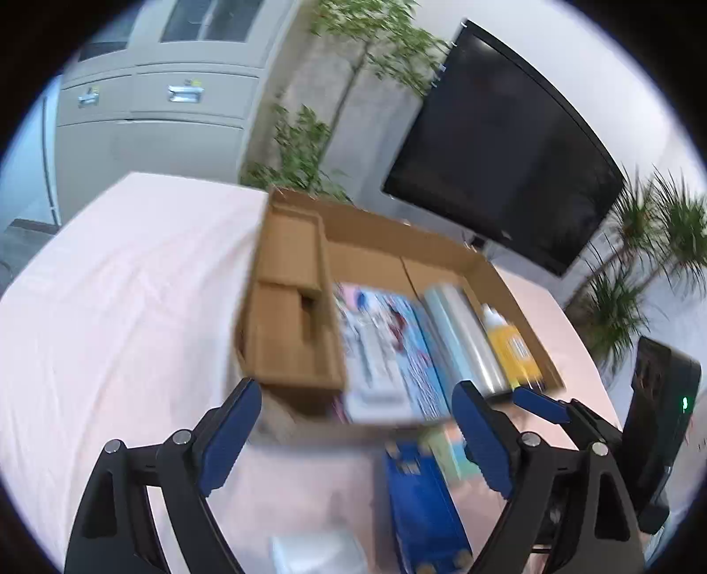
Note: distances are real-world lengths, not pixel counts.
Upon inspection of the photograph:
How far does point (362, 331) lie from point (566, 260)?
131.2 cm

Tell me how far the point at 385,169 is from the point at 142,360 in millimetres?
1091

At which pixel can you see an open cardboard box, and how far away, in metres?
(376, 233), 0.467 metres

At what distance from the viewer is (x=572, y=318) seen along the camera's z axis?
3.840 feet

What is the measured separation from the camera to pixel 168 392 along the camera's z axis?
19.2 cm

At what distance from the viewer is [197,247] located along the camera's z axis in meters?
0.333

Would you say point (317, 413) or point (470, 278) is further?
point (470, 278)

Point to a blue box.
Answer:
(420, 507)

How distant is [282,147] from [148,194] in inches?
25.13

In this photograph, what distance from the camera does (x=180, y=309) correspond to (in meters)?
0.256

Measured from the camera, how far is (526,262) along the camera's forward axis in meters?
1.246

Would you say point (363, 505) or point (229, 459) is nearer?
point (229, 459)

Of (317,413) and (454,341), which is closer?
(317,413)

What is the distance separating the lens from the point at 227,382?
0.227m

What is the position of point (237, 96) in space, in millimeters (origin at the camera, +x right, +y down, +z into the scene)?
(-294, -513, 495)

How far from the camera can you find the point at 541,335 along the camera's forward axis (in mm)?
556

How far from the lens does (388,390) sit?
0.221 meters

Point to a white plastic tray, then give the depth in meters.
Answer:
(376, 384), 0.222 meters

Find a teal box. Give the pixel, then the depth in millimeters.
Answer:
[446,446], 212 millimeters

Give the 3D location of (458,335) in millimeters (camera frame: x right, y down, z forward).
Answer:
(121, 42, 293)

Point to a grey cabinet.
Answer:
(154, 110)

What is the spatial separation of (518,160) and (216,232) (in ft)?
3.109

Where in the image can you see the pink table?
(110, 309)
